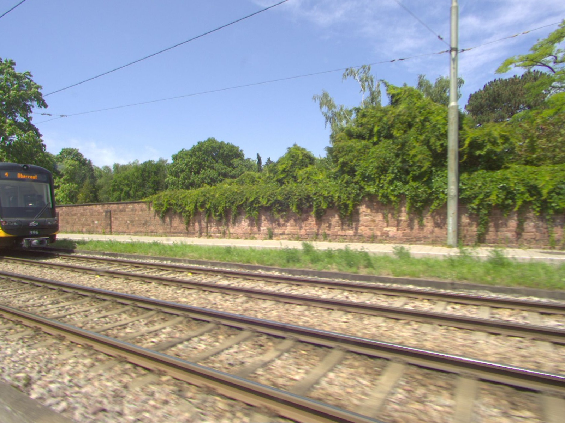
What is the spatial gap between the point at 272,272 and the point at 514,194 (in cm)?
878

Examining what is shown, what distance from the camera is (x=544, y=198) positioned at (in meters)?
11.4

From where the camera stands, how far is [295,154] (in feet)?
54.6

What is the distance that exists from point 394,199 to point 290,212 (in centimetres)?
469

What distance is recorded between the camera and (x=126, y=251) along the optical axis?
1265 cm

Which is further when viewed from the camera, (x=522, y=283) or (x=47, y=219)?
(x=47, y=219)

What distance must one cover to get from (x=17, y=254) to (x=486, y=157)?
62.1 feet

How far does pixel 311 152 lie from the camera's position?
55.8 feet

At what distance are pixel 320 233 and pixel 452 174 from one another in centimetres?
570

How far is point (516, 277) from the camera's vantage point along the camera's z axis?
6.83 m

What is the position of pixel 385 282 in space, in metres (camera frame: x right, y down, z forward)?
(2.23, 1.47, 7.51)

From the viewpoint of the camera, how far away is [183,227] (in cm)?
1936

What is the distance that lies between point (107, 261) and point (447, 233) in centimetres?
1213

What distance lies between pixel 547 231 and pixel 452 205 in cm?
292

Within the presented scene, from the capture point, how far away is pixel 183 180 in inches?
2731

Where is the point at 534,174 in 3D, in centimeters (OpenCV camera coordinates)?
(846, -120, 1189)

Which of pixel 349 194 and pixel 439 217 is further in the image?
pixel 349 194

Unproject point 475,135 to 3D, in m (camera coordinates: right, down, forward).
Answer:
(6.77, -2.58, 12.39)

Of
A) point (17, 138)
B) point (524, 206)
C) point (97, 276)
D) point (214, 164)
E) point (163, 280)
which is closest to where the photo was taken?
point (163, 280)

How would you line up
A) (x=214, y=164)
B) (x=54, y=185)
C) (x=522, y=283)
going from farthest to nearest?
(x=214, y=164) → (x=54, y=185) → (x=522, y=283)

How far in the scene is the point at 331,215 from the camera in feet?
49.7

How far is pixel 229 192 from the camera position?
17.4 metres

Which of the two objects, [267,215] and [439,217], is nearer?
[439,217]
